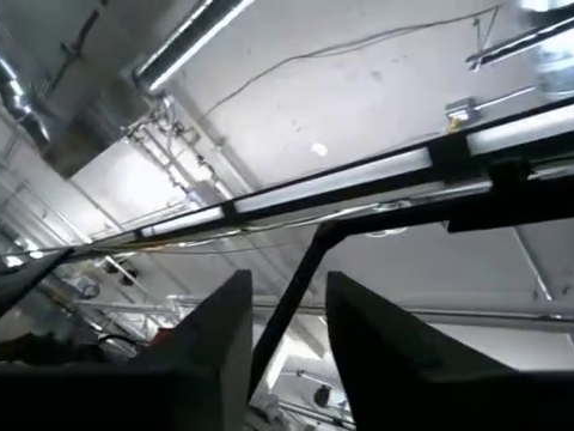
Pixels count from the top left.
Checking: how far is pixel x=572, y=313 from my camera right now?
a) 1.78 metres
b) 0.45 metres
c) 0.89 metres
d) 0.23 metres
-> a
Would you say pixel x=138, y=196 or pixel x=481, y=152 is farther from the camera?
a) pixel x=481, y=152
b) pixel x=138, y=196
-> b
Could you estimate how far pixel x=553, y=343 is from the camera?
a) 2.01 metres
b) 6.26 metres
c) 11.04 metres
d) 3.55 metres
-> a
Need depth of pixel x=38, y=170 from the camera.
a) 13.21 metres
b) 6.85 metres
c) 25.46 metres
d) 3.55 metres
-> d
Order pixel x=435, y=243 and pixel x=514, y=97 by distance to the camera: which is closest?
a) pixel x=514, y=97
b) pixel x=435, y=243
-> a
I want to know how far pixel x=38, y=170 is from pixel x=138, y=196.
a) 1.32 metres
b) 1.86 metres
-> a
Please estimate how far pixel x=572, y=313 lies from pixel x=435, y=243.
a) 0.17 metres
b) 0.62 metres
c) 0.33 metres
-> b
